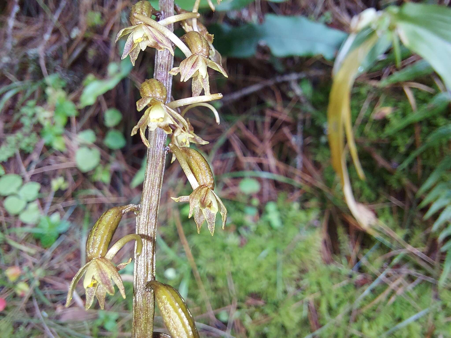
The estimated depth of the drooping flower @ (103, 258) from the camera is 9.9 centimetres.
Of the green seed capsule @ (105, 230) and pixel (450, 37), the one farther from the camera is pixel (450, 37).
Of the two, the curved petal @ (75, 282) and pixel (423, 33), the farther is pixel (423, 33).
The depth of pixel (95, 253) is 9.9 centimetres.
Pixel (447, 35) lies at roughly 13.3 centimetres from the camera.
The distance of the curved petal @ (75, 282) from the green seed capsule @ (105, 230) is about 1.6 centimetres.
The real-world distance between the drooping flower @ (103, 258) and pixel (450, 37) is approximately 14.3 centimetres.
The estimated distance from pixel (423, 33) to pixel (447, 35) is 0.8 centimetres.
